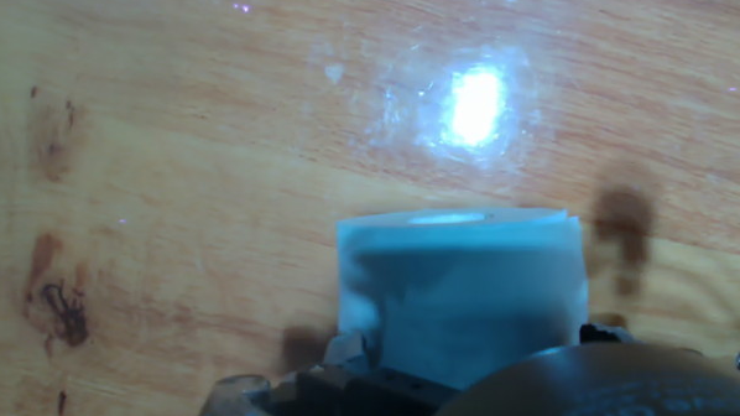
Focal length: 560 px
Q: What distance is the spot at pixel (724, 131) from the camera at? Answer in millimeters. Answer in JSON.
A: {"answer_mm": 253}
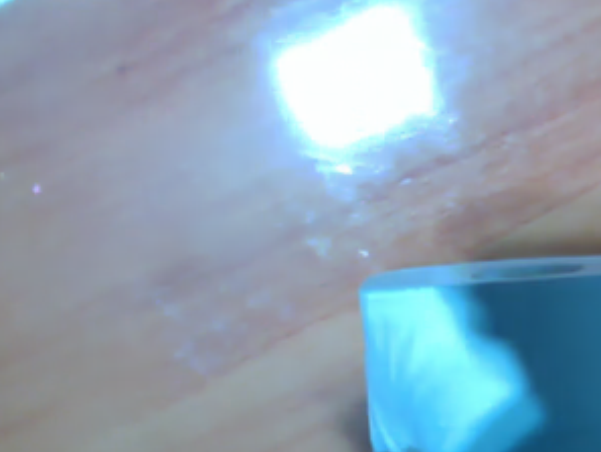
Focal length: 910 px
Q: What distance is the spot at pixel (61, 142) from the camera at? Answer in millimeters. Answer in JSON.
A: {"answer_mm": 367}
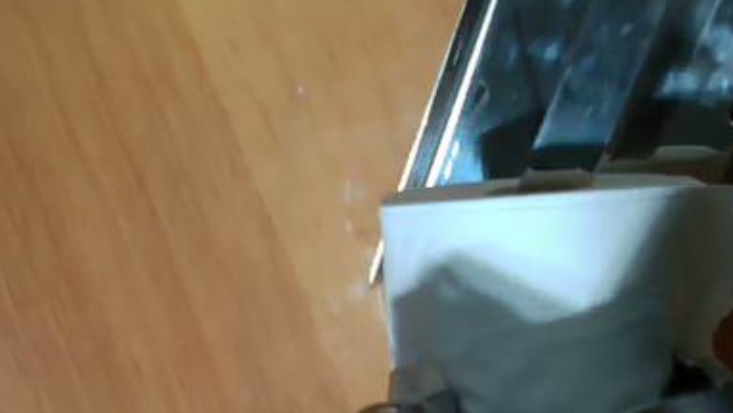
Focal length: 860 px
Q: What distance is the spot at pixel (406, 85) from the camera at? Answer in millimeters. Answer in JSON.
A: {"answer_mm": 317}
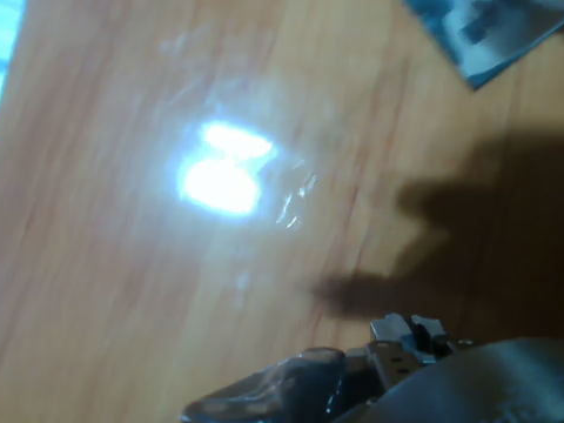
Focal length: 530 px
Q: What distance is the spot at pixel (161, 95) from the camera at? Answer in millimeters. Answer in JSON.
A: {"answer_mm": 366}
